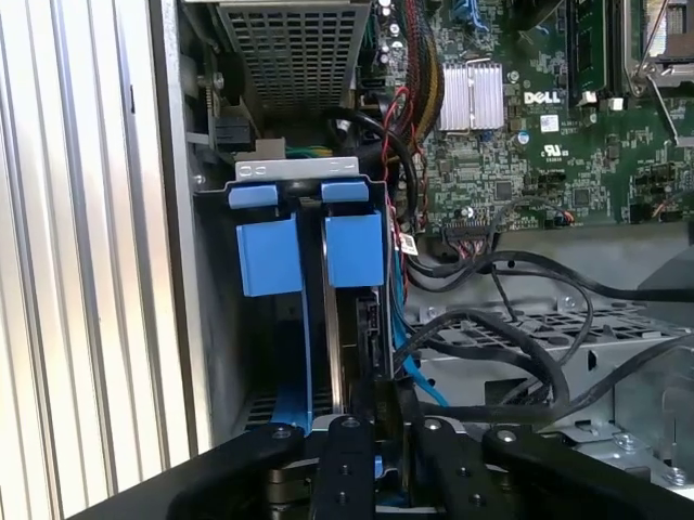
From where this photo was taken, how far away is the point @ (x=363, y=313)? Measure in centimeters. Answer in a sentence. As far as I can tell, the point @ (x=363, y=313) is 16.5 cm from the camera.
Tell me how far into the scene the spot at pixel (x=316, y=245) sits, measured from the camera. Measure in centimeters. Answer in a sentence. From where the picture was taken, the spot at pixel (x=316, y=245) is about 17.2 cm away.
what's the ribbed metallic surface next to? the open computer case
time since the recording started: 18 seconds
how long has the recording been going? 18 seconds
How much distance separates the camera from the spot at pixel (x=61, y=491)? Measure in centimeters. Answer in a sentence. The camera is separated from the spot at pixel (x=61, y=491) by 29.4 cm.
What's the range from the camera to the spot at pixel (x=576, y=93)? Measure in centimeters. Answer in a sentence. Relative to the camera, the spot at pixel (x=576, y=93) sits at a depth of 29.9 cm.
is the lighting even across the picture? no, the left side is very bright while the inside of the case has dark shadowy areas.
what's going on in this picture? a black gripper is reaching into an open computer case with blue plastic parts, lots of cables and a green circuit board.
